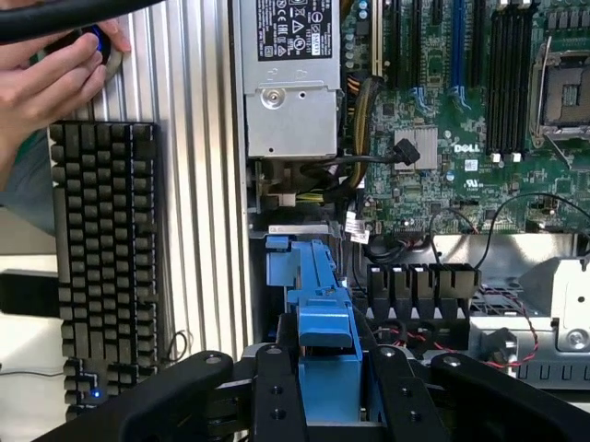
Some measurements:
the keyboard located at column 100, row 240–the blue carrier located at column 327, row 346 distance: 0.389 m
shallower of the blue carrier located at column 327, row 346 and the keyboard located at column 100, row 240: the blue carrier
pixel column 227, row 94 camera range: 0.419 m
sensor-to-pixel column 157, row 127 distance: 0.417 m
